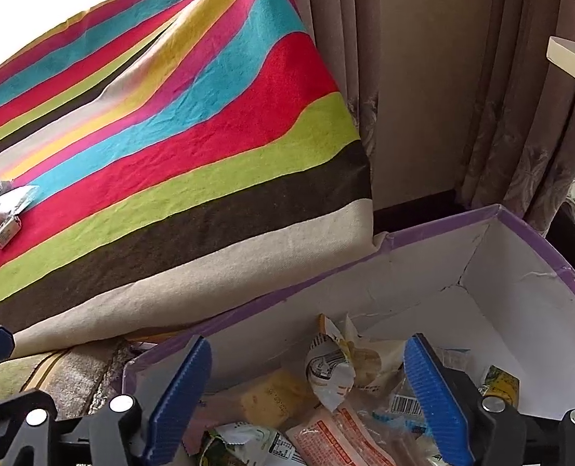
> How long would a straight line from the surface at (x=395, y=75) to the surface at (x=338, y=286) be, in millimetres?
approx 528mm
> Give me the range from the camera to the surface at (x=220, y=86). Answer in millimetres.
I'd estimate 282mm.
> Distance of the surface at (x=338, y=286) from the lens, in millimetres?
It's 217mm away.
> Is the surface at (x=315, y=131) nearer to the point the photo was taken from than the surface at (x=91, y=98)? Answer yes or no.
yes
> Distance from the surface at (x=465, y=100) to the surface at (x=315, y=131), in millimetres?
About 661mm.
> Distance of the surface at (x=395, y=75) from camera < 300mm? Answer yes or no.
no
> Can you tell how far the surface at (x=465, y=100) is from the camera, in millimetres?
Depth: 662mm.
